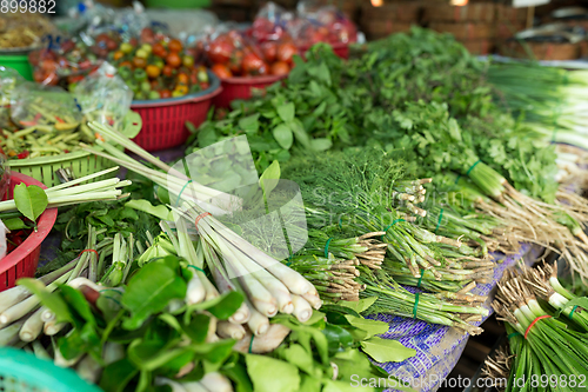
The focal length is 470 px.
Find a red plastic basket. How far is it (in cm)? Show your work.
Location: (172, 118)
Endpoints: (133, 140), (221, 90)
Size in the image = √((221 - 133)² + (140 - 90)²) = 101 px
Physical size ≈ 22.6 cm
Depth = focal length × physical size / size in the image = 470 × 22.6 / 101 = 105.2 cm
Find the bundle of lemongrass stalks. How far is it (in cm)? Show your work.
Location: (219, 245)
Endpoints: (92, 123), (303, 320)
Size in the image = √((303 - 92)² + (320 - 123)²) = 289 px
Physical size ≈ 39.3 cm
Depth = focal length × physical size / size in the image = 470 × 39.3 / 289 = 63.9 cm
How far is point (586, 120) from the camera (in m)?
1.36
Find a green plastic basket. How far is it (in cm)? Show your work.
Location: (73, 159)
Endpoints: (14, 171), (141, 124)
Size in the image = √((141 - 14)² + (171 - 124)²) = 135 px
Physical size ≈ 23.3 cm
Depth = focal length × physical size / size in the image = 470 × 23.3 / 135 = 81.1 cm
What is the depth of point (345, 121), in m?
1.04
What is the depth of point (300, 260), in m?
0.69
